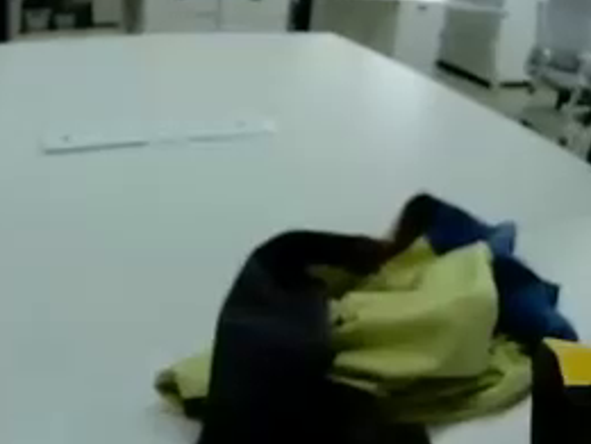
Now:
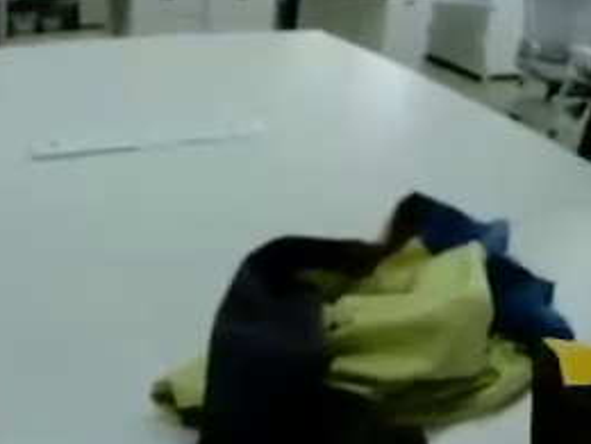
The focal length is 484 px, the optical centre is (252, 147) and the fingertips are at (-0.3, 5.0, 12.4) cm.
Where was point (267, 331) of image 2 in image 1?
[275, 324]
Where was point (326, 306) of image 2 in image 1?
[332, 301]
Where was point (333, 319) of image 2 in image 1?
[339, 315]
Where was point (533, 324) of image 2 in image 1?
[536, 325]
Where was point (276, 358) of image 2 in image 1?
[282, 351]
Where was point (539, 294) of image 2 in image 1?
[544, 297]
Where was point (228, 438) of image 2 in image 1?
[232, 430]
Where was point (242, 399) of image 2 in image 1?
[247, 391]
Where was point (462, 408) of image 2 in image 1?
[466, 407]
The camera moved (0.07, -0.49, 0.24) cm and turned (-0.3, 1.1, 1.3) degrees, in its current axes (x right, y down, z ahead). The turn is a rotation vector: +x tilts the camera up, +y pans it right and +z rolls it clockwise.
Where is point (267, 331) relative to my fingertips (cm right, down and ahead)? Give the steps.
Match in image 1: (275, 324)
Lens distortion: too large to triangulate
Depth ≈ 21.6 cm
Right of the camera ≈ 0.7 cm
Down from the camera ≈ 8.6 cm
Offset = (right, down, depth) - fingertips = (0.7, 8.6, 21.6) - (-0.3, 5.0, 12.4) = (1.0, 3.6, 9.2) cm
Between the fingers? no
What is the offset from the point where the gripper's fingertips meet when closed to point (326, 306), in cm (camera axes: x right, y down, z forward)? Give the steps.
Match in image 1: (332, 301)
Lens distortion: small
With the camera's turn undone = (332, 301) rotated by (0.3, -1.1, -1.3) degrees = (326, 296)
Parallax in y = 296 - 306 = -10 px
Pixels from centre = 296 - 147 = 149 px
Depth = (focal length × move down - pixels from centre × move ahead) / parallax = (484 × (-0.49) - 149 × 0.24) / (-10) = (-237.16 - 35.76) / (-10) = -272.92 / (-10) = 27.3 cm
Right of the camera ≈ 4.4 cm
Down from the camera ≈ 9.3 cm
Offset = (right, down, depth) - fingertips = (4.4, 9.3, 27.3) - (-0.3, 5.0, 12.4) = (4.7, 4.3, 14.9) cm
Between the fingers? no
